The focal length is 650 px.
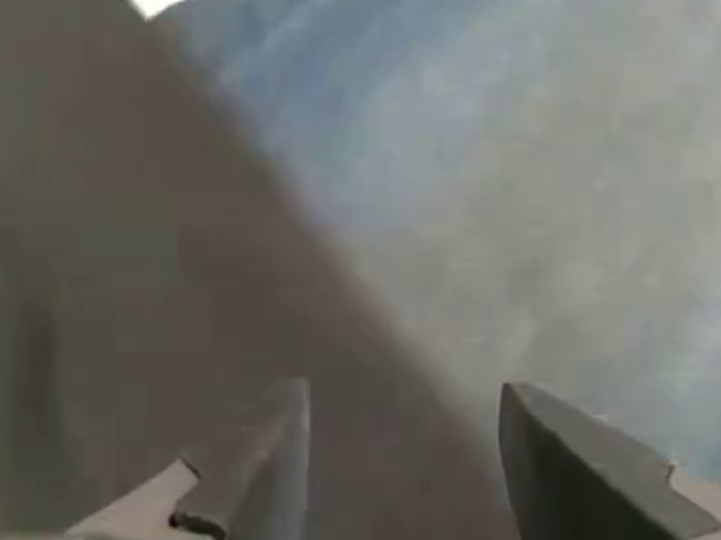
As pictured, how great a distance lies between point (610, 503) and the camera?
6.9 cm

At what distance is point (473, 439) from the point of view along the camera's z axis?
19.0 centimetres

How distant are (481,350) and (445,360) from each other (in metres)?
0.011

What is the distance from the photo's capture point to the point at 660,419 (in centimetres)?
19.6

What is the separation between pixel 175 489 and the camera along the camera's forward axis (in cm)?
6.6

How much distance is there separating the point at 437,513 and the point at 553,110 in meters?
0.125

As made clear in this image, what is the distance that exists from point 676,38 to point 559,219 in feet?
0.234

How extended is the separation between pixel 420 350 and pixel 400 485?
1.55 inches

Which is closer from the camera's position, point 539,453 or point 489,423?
point 539,453

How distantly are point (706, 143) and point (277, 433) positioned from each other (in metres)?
0.183

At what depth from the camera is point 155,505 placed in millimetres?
62

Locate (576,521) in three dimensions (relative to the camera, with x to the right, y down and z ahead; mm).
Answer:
(26, 30, 77)

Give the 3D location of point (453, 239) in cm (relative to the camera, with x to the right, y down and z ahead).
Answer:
(2.7, -0.9, 19.2)

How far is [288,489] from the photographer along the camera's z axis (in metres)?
0.087

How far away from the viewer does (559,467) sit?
0.082 m

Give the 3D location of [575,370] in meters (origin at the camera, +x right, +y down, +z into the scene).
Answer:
(0.063, 0.030, 0.191)

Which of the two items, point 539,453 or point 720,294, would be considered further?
point 720,294

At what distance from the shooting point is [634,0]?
0.205 metres

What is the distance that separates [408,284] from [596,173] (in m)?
0.067

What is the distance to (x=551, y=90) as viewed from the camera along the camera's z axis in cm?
19.9
